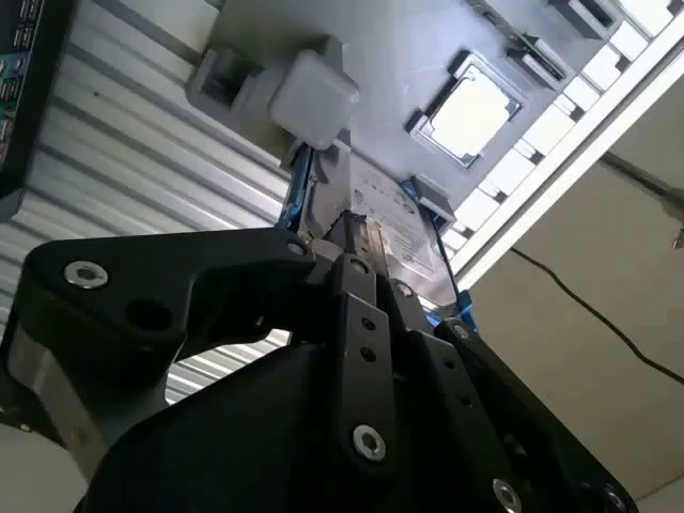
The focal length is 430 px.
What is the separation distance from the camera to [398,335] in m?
0.109

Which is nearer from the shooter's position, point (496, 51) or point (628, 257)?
point (496, 51)

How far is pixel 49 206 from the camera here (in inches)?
13.94

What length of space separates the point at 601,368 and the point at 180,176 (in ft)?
6.162

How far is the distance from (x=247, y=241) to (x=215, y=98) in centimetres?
19.8

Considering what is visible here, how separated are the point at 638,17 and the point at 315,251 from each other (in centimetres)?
29.8

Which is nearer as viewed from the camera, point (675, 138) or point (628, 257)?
point (675, 138)

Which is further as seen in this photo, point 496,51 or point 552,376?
point 552,376

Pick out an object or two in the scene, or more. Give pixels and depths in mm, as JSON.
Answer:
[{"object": "disk", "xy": [393, 226], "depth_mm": 251}]

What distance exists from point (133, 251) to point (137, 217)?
1.005 ft

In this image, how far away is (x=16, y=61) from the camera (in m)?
0.274

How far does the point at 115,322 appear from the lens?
0.218ft

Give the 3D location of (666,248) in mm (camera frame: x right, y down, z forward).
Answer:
(1077, -20, 1382)

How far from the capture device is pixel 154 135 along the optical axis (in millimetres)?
321

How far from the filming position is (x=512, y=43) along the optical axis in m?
0.278

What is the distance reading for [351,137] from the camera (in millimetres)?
310

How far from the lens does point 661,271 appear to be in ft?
4.707

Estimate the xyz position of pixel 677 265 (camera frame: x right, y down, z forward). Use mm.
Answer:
(1144, 38, 1421)
